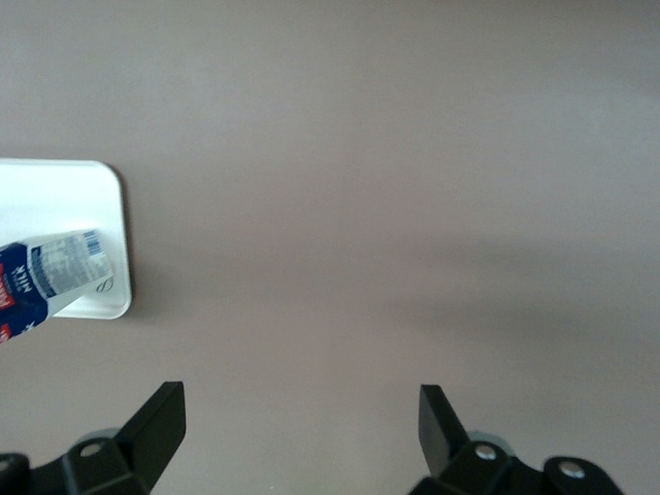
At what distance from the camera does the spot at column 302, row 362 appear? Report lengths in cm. 57.0 cm
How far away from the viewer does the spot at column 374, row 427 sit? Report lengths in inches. 23.0 in
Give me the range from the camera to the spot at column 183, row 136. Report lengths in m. 0.511 m
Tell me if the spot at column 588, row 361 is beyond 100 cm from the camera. No
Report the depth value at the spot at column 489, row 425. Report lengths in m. 0.570 m
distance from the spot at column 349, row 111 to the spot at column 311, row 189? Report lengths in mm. 106 mm
